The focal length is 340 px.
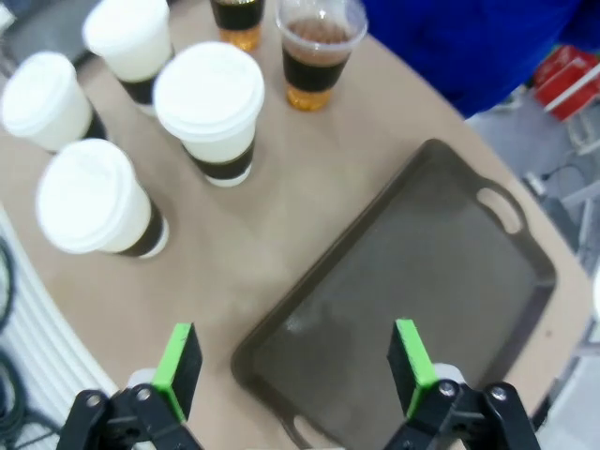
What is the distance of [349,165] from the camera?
1.372ft

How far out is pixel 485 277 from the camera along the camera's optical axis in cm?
40.8

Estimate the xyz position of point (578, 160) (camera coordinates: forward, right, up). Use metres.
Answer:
(1.621, 1.789, 0.477)

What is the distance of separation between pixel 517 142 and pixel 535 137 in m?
0.195

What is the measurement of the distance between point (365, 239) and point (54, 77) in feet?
1.237

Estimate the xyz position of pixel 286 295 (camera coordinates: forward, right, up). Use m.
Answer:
(0.352, -0.015, -0.064)

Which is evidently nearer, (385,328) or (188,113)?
(188,113)

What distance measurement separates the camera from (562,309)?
41.7 cm

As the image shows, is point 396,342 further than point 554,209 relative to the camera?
No

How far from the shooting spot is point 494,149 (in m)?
1.547

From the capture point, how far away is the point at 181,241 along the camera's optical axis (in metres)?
0.377

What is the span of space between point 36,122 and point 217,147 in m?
0.175

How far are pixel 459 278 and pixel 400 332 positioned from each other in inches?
12.96

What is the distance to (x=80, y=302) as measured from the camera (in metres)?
0.349

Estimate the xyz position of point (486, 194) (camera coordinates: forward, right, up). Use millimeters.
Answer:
(429, 262, 57)

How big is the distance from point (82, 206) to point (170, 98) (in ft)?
0.343

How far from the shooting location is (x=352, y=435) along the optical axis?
13.86 inches

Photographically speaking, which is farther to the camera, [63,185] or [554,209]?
[554,209]

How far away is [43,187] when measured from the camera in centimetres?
21.1

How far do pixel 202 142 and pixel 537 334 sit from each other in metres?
0.506

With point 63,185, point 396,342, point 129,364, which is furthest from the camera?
point 129,364

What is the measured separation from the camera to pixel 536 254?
1.334 feet

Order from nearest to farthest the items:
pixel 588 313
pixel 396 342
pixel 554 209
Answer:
1. pixel 396 342
2. pixel 588 313
3. pixel 554 209
